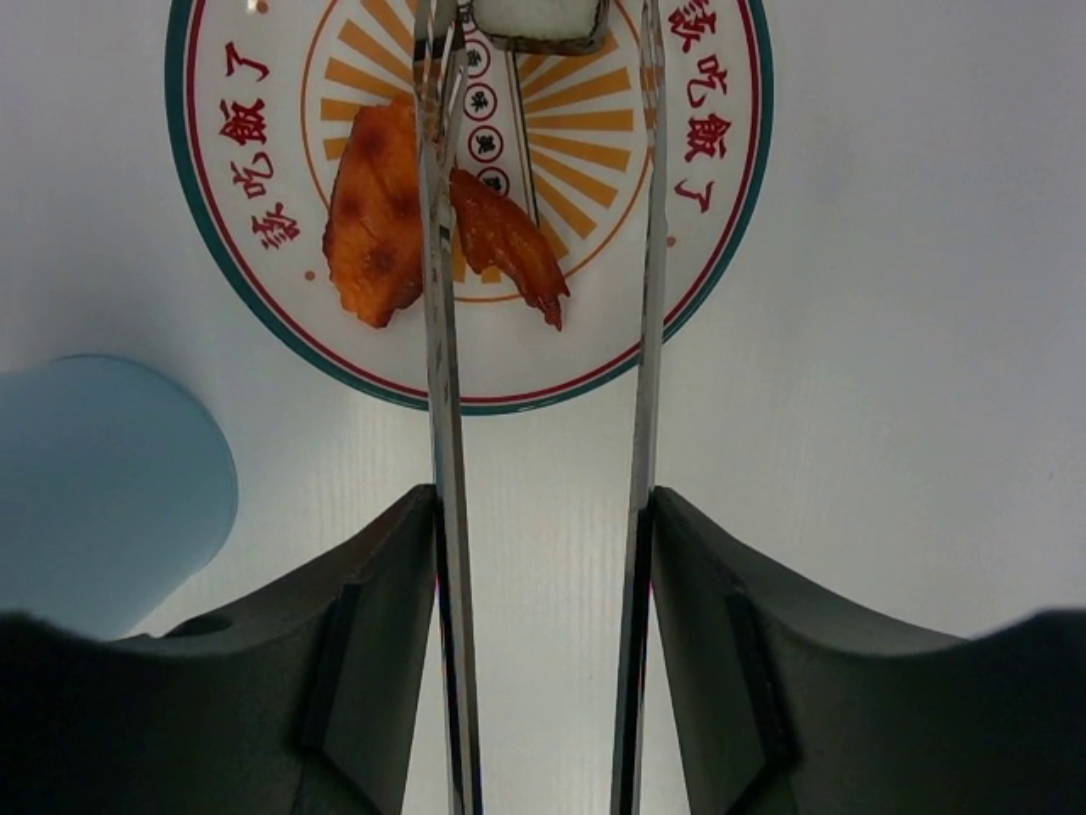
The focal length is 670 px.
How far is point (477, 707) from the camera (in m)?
0.303
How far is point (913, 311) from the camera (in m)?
0.251
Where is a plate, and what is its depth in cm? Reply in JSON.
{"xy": [268, 77], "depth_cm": 22.7}
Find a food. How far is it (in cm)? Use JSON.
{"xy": [521, 33], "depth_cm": 20.7}
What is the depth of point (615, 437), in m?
0.268
